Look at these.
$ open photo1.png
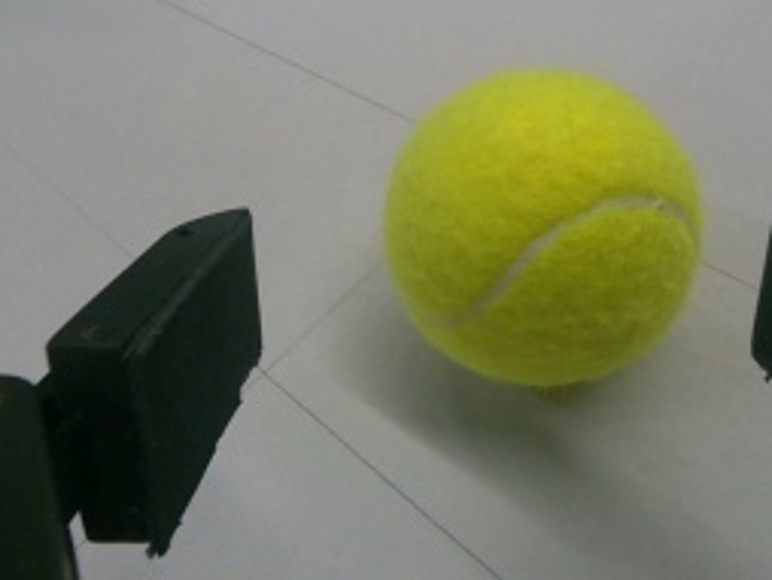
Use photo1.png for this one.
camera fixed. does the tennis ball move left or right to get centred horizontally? Left.
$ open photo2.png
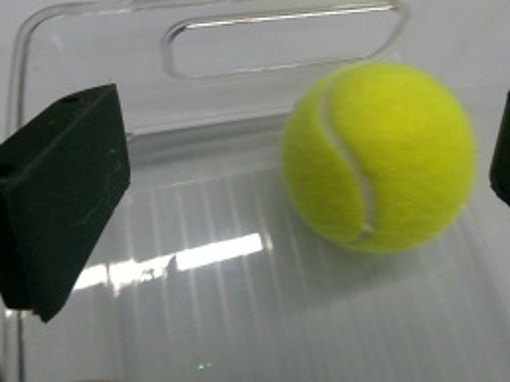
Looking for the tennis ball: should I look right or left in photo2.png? Right.
